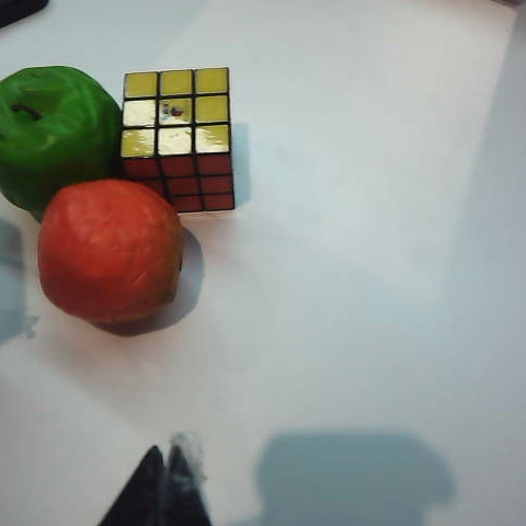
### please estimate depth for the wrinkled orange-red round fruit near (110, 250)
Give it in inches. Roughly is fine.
About 8 inches

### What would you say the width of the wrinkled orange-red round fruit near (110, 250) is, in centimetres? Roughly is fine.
About 7 centimetres

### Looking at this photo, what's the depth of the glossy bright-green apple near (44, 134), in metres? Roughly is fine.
About 0.24 metres

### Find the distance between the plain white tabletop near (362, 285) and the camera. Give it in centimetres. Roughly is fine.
About 28 centimetres

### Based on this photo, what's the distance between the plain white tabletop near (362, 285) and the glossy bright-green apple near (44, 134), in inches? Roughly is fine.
About 7 inches

